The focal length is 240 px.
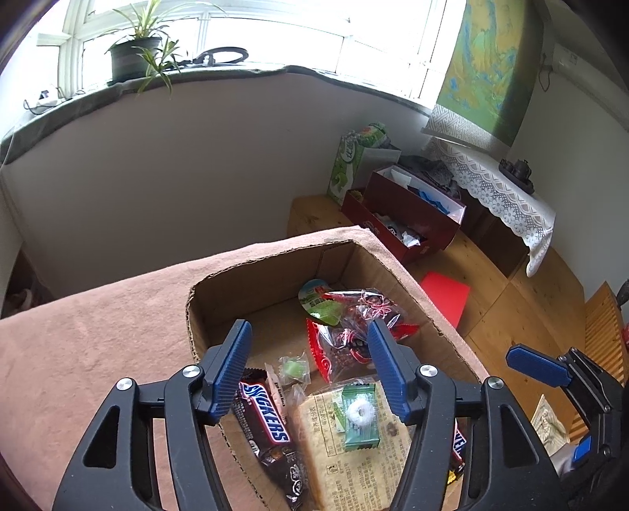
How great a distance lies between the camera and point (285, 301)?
239 millimetres

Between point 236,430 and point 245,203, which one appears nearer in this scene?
point 236,430

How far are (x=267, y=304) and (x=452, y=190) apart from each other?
0.912 m

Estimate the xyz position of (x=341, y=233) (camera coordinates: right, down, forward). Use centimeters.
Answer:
(4.4, -3.9, 33.6)

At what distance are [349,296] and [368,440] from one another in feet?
0.383

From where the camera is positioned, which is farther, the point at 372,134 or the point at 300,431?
the point at 372,134

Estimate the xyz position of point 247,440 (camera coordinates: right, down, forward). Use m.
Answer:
(-0.042, 0.118, 0.124)

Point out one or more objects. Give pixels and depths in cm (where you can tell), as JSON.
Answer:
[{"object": "small green mint sachet", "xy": [360, 417], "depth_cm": 12.7}, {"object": "pink cloth", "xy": [98, 334]}, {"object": "cardboard box", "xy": [271, 275], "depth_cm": 20.8}, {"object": "flat cracker pack", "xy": [354, 452], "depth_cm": 11.3}]

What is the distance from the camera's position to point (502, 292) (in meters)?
0.717

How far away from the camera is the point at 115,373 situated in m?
0.149

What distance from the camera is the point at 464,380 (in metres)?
0.153

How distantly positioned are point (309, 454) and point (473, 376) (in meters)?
0.138

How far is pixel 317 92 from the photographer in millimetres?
575

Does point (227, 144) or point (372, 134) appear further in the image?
point (372, 134)

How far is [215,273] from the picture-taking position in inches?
6.85

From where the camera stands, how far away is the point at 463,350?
0.226 metres

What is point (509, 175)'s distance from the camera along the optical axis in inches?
31.93

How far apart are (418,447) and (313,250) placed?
0.184 metres
